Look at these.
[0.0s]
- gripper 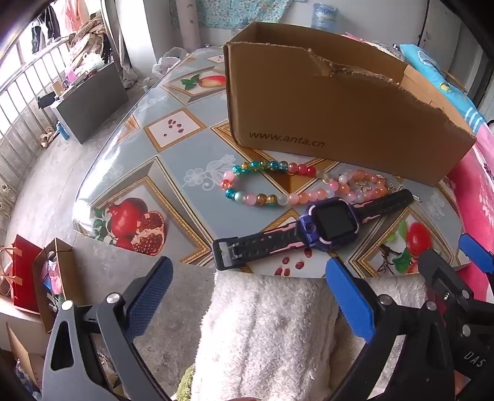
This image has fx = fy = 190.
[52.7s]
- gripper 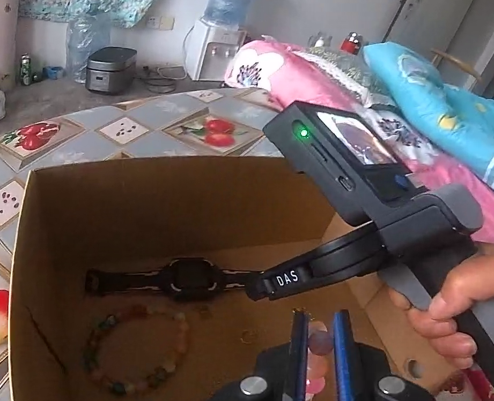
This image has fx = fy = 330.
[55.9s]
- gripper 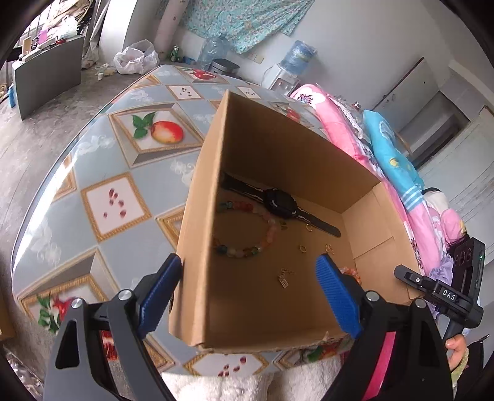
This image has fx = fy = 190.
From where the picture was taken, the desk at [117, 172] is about 19.2 cm away.
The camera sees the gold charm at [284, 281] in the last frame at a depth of 22.4 cm.
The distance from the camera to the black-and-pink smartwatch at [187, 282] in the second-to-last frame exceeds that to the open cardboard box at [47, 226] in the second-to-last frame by 4.7 cm.
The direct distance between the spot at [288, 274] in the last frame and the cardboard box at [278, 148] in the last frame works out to 16.8 cm.
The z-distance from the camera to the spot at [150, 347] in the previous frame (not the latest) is 24.1 cm.
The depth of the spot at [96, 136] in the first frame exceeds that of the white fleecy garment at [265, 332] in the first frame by 84.8 cm.
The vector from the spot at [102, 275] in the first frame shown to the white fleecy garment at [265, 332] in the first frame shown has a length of 77.2 cm.
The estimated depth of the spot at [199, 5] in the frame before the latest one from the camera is 177.9 cm.
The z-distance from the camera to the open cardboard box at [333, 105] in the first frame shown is 12.7 cm.
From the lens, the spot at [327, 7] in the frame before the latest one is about 197.5 cm away.
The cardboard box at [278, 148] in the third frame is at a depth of 24.7 cm.
